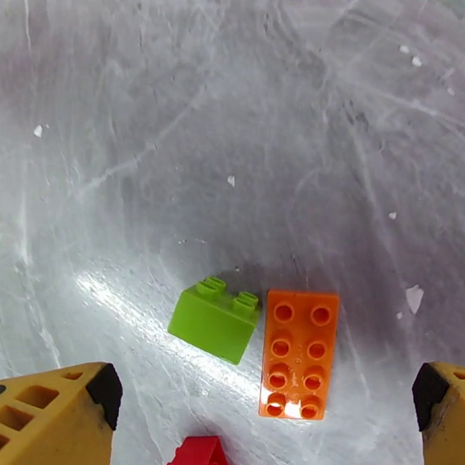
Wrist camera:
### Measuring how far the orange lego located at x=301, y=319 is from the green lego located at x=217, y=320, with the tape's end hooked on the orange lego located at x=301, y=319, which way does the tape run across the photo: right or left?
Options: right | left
left

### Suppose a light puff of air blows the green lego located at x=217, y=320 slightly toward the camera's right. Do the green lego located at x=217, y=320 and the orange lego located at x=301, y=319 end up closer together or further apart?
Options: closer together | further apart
closer together

